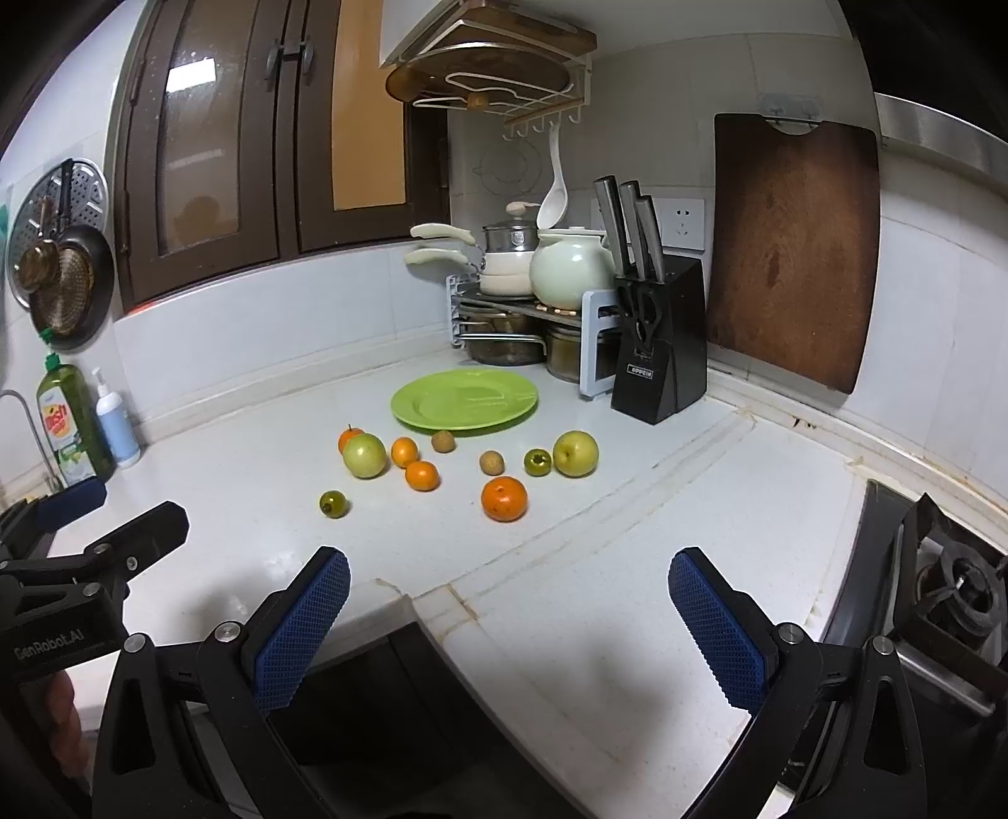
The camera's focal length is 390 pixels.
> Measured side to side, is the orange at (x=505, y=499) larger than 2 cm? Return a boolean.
true
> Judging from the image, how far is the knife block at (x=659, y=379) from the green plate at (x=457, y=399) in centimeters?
~30.7 cm
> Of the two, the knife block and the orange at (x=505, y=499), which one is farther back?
the knife block
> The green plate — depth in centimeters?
~60.6 cm
